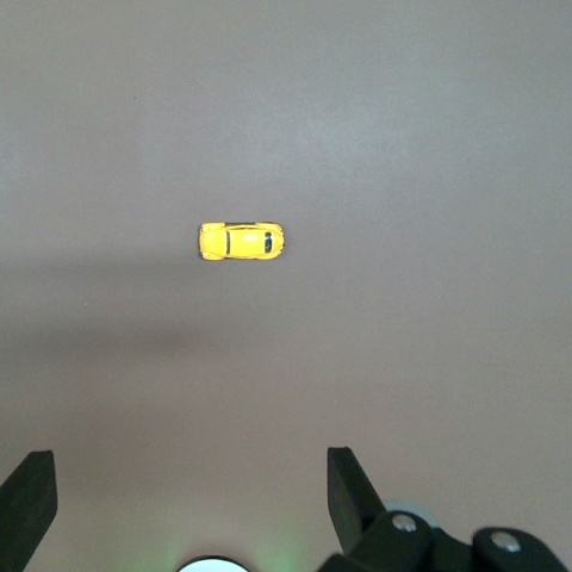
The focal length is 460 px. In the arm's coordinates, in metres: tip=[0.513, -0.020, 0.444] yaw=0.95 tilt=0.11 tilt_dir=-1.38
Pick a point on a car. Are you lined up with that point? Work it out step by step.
Car: at (242, 241)
Going straight down, the gripper lands at: (236, 267)
Offset right in the image ~ 0.008 m
Offset up in the image ~ 0.038 m
Image right, in the arm's axes = (cos(yaw), sin(yaw)) = (cos(0.95), sin(0.95)) = (0.582, 0.813)
Image up, in the arm's axes = (-sin(yaw), cos(yaw)) = (-0.813, 0.582)
Move = offset right * image right + offset up * image up = 0.008 * (0.582, 0.813) + 0.038 * (-0.813, 0.582) = (-0.026, 0.029) m
Goal = tip + move = (0.513, -0.020) + (-0.026, 0.029) = (0.487, 0.009) m
Distance to move = sqrt((-0.026)**2 + 0.029**2) = 0.039 m
Lined up (within 0.02 m)? 0.039 >= 0.02, so no
